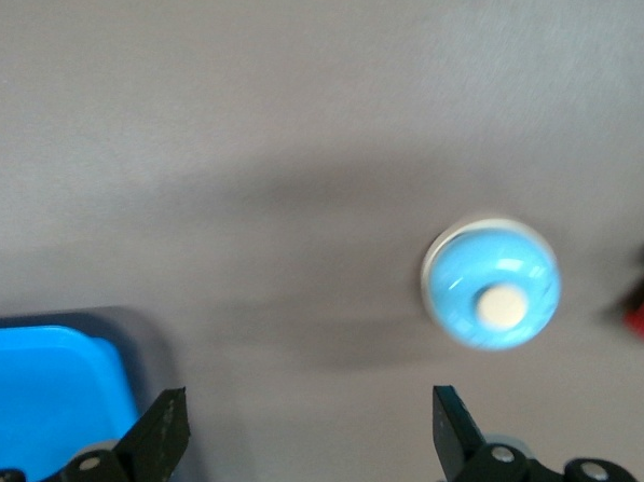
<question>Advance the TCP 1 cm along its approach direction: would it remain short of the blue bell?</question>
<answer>yes</answer>
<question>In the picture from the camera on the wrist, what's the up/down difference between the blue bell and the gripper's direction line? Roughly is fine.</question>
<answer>4 cm up</answer>
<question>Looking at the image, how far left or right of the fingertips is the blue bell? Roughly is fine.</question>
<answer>8 cm to the right</answer>
